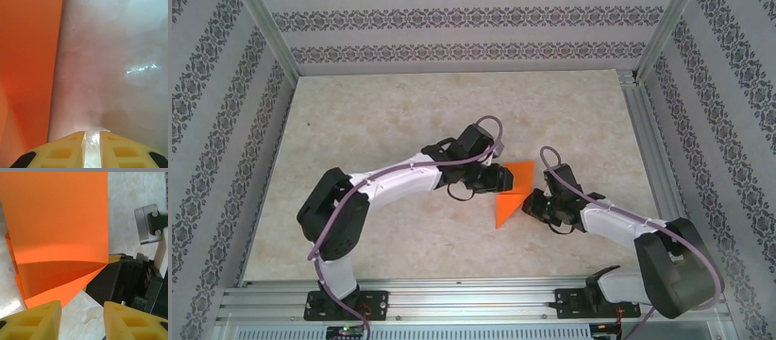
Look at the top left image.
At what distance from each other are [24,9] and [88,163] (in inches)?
5.27

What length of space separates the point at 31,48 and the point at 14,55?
0.015 metres

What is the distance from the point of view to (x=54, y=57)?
0.116m

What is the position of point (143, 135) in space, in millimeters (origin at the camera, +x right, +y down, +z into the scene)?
(38, 33, 85)

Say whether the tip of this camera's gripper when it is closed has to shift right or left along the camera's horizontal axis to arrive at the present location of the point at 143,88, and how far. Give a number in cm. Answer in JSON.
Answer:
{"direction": "right", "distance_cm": 3.0}

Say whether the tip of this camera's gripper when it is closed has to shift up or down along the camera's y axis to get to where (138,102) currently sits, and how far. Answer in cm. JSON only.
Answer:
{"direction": "up", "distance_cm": 2.5}

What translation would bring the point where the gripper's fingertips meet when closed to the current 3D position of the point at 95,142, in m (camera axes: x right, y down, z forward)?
(0.003, 0.010, 0.014)

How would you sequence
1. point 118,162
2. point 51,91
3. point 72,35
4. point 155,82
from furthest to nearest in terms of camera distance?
point 51,91, point 72,35, point 155,82, point 118,162

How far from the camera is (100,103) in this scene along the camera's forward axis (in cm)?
9.9

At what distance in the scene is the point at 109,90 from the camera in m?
0.093

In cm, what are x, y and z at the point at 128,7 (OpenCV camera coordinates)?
(2.6, -4.5, 7.9)

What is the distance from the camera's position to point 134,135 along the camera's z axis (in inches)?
3.48

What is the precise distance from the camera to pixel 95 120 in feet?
0.339

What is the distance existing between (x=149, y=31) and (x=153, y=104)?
42 millimetres

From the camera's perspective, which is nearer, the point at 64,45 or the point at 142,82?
the point at 142,82

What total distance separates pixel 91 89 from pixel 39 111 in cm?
5.7

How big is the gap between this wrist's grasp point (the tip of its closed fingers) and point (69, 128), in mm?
32

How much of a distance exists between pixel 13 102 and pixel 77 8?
94mm

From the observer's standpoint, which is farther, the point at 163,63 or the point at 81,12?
the point at 81,12

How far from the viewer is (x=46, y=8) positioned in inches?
4.21

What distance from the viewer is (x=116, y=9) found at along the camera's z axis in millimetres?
83

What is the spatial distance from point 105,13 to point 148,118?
7.1cm

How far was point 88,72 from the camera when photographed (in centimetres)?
10.1

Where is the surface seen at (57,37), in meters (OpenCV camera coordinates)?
(-0.021, -0.037, 0.111)

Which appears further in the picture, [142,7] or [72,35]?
[72,35]

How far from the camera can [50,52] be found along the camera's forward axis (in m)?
0.115

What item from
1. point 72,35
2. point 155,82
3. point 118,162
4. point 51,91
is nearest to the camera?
point 118,162
